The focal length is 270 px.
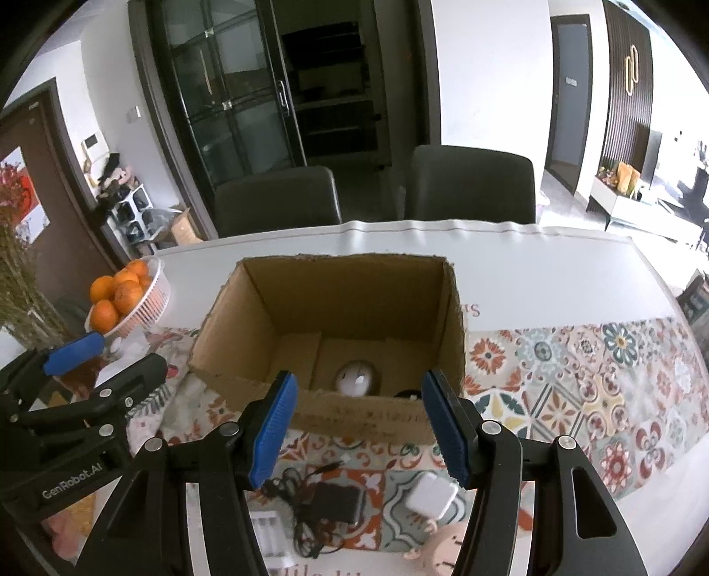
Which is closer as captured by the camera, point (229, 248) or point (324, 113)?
point (229, 248)

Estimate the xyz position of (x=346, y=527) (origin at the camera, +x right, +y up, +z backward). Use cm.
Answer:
(-1.3, -23.9, -22.2)

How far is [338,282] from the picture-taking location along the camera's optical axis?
1.006 feet

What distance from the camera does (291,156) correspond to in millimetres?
1321

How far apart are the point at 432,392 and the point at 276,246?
55.3 cm

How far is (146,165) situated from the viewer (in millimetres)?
1201

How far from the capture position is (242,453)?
0.068 m

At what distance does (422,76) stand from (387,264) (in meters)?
1.251

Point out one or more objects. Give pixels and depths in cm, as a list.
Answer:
- open cardboard box (337, 319): 35.6 cm
- patterned bench (576, 390): 27.5 cm
- white charger block (432, 494): 21.5 cm

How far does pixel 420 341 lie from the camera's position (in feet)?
1.179

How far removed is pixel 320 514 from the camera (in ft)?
0.705

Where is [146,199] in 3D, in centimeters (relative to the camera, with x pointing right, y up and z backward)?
(-145.2, 72.7, -134.9)

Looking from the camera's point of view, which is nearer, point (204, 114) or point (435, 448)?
point (435, 448)

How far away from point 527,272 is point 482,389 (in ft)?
0.846

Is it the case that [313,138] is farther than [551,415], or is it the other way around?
[313,138]

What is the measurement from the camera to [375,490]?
0.249 meters

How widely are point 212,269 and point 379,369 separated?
45.7 cm

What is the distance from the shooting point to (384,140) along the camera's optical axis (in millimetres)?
1355
